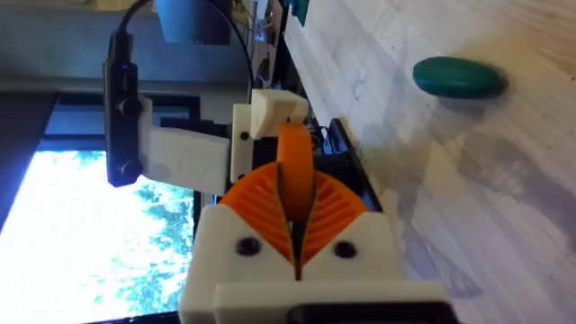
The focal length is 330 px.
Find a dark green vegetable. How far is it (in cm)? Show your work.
Location: (448, 76)
Edges: (413, 73), (505, 83)
Apparent size = √((505 − 413)² + (83 − 73)²) = 93 px
Real size ≈ 8.1 cm
Depth = focal length × real size ÷ apparent size = 330 × 8.1 ÷ 93 = 28.7 cm
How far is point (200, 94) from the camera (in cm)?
341.4
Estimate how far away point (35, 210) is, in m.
2.51
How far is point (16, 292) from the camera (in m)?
2.20
